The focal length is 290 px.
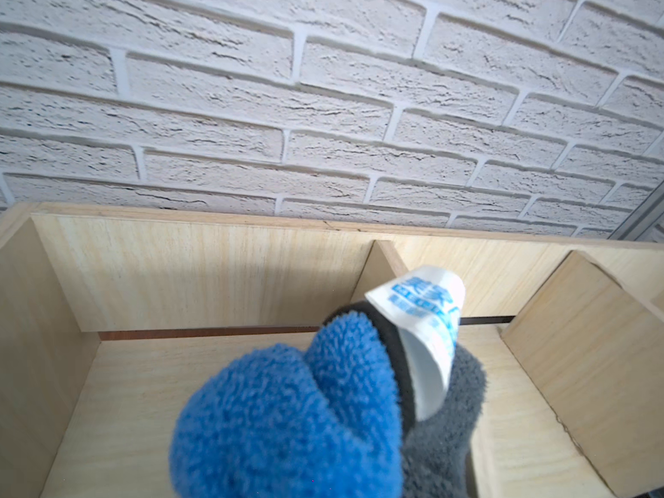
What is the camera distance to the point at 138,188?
1.192 ft

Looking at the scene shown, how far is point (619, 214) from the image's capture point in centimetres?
61.3

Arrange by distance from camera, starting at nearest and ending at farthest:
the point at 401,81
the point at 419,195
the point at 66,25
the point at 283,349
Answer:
the point at 283,349, the point at 66,25, the point at 401,81, the point at 419,195

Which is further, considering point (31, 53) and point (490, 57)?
point (490, 57)

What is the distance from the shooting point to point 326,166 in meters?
0.403

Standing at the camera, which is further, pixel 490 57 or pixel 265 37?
pixel 490 57

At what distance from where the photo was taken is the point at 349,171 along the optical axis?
415mm

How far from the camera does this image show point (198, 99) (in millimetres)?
320

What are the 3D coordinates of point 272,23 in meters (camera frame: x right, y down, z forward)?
(-0.062, -0.216, 0.294)

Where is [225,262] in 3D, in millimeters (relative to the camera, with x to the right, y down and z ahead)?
(-126, 15, 337)

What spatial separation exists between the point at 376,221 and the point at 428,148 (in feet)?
0.428

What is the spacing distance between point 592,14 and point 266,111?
407 millimetres

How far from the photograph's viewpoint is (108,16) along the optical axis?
0.264m

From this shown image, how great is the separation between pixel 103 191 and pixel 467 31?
47.5cm

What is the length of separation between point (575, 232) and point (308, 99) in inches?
24.12

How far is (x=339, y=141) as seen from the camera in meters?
0.385

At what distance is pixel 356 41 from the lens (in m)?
0.320

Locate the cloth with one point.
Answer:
(287, 413)
